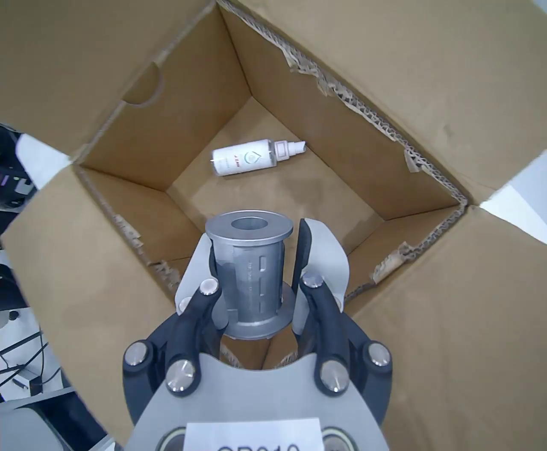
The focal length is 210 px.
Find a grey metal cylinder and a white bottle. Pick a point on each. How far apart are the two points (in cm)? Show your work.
Grey metal cylinder: at (248, 238), depth ≈ 9.8 cm
White bottle: at (261, 154), depth ≈ 29.3 cm
Gap in the image plane ≈ 11.0 cm
Depth gap = 29.3 - 9.8 = 19.5 cm
Total distance = sqrt(gap in the image plane^2 + depth gap^2) = sqrt(11.0^2 + 19.5^2) = 22.4 cm
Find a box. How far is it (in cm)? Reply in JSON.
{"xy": [416, 108], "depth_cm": 14.8}
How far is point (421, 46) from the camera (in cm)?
13.8
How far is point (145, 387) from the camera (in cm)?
6.4
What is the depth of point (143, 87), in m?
0.214
